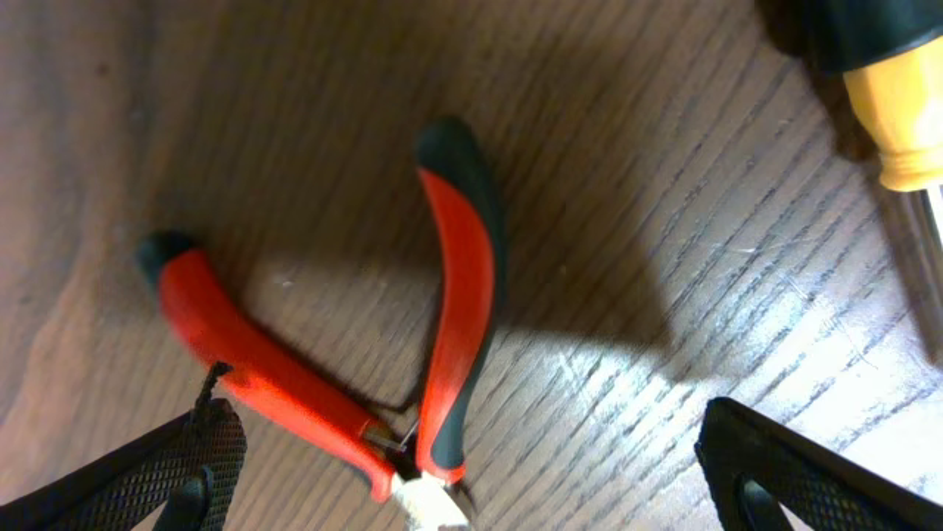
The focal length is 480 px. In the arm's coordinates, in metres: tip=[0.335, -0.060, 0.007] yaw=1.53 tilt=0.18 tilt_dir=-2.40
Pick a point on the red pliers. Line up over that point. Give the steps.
Red pliers: pixel (270, 381)
Spot straight below the gripper: (473, 405)
Offset right in the picture: about -0.048 m
Offset up in the picture: about 0.002 m
Picture right, in the arm's axes = (cos(yaw), sin(yaw)) = (cos(1.53), sin(1.53)) = (0.041, 0.999)
Picture up, in the arm's axes = (-sin(yaw), cos(yaw)) = (-0.999, 0.041)
Move = offset right * picture right + offset up * picture up = -0.048 * (0.041, 0.999) + 0.002 * (-0.999, 0.041) = (-0.004, -0.048) m
New position = tip + move = (0.335, -0.060) + (-0.004, -0.048) = (0.331, -0.108) m
Length of the move = sqrt((-0.004)^2 + (-0.048)^2) = 0.048 m
Already lined up (within 0.02 m)? 0.048 >= 0.02, so no
